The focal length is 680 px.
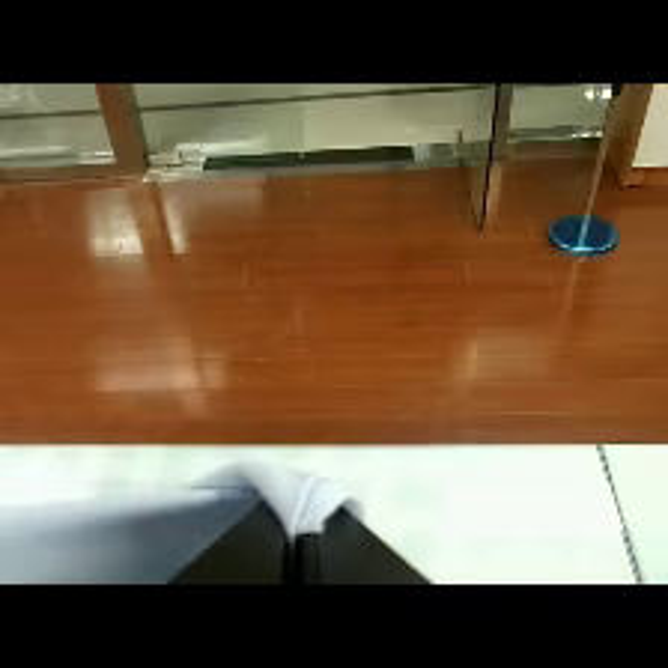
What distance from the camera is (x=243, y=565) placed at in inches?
5.45
